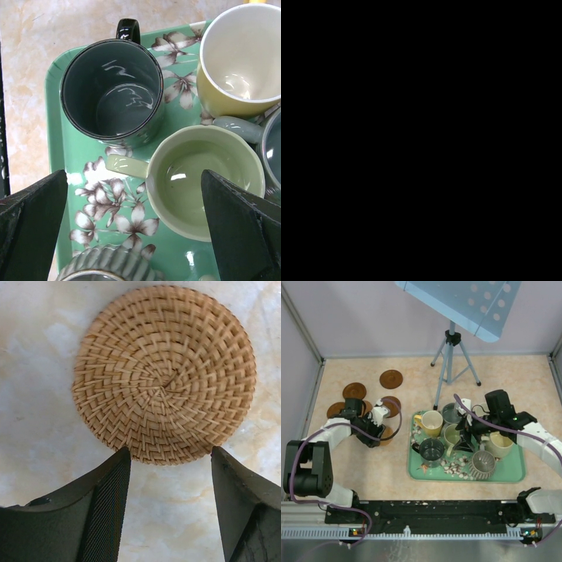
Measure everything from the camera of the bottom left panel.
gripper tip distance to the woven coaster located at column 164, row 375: 1.8 in.
